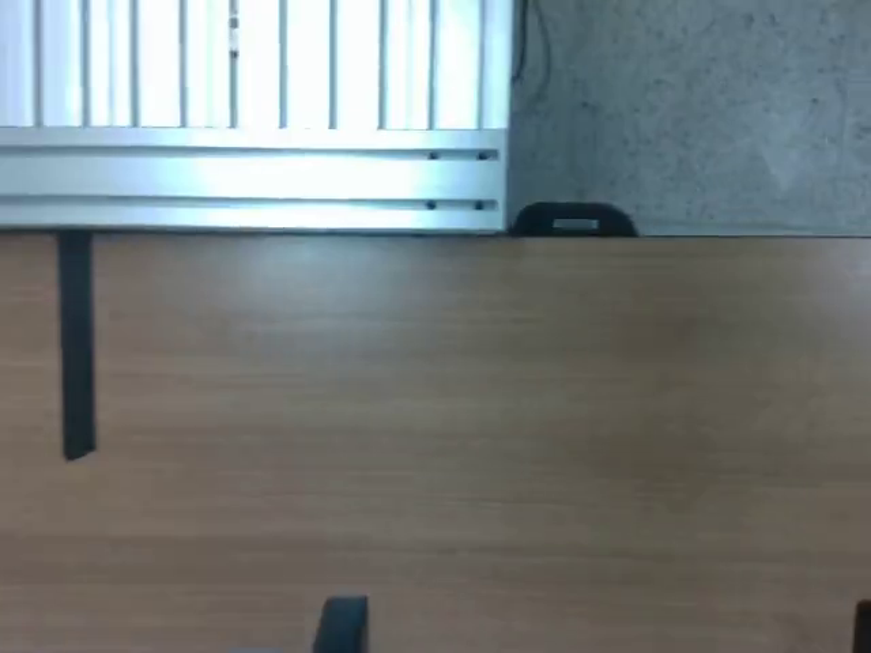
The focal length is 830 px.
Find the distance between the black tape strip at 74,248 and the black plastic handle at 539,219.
Approx. 472 mm

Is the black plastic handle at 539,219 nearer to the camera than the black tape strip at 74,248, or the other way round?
The black tape strip

